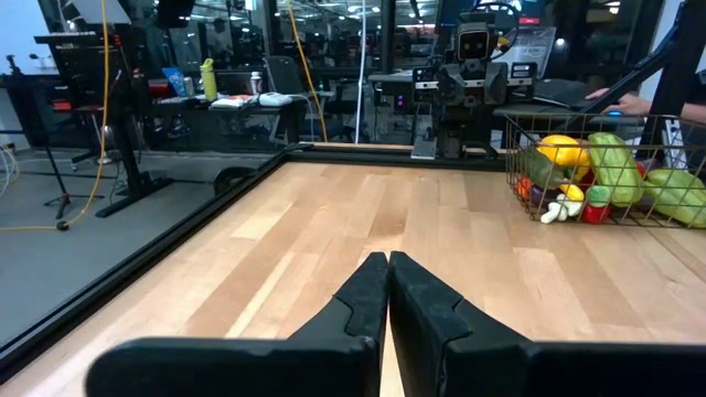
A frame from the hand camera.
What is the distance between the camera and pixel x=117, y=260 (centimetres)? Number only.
200.6
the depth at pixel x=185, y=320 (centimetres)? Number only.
34.7
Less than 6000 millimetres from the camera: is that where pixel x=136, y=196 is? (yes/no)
yes
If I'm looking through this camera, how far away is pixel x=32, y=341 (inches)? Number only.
12.0
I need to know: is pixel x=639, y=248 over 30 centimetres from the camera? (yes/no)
yes
